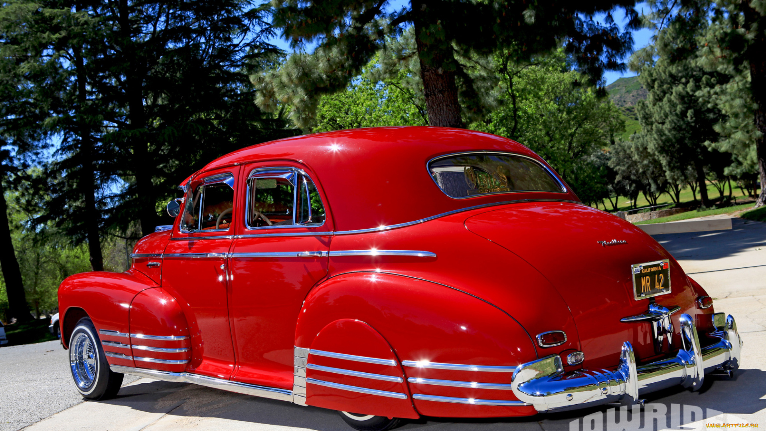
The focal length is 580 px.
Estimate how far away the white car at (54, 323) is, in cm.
877.3
